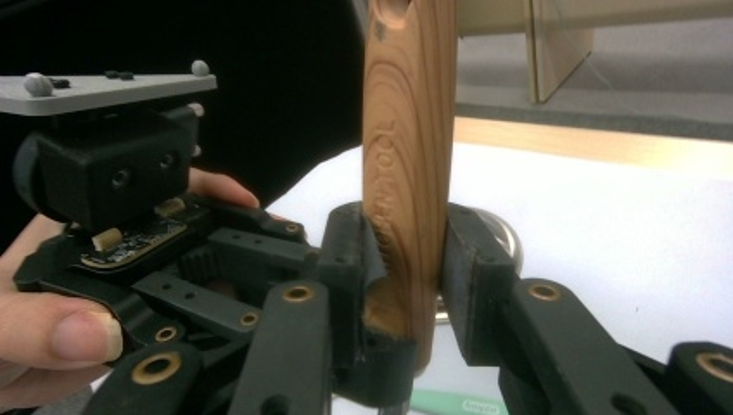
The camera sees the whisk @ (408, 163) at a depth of 8.6 centimetres.
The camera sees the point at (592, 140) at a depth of 44.7 centimetres.
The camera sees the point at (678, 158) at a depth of 38.6 centimetres.
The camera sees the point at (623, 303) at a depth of 28.0 centimetres.
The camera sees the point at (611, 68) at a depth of 166.8 centimetres.
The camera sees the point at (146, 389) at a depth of 5.1 centimetres.
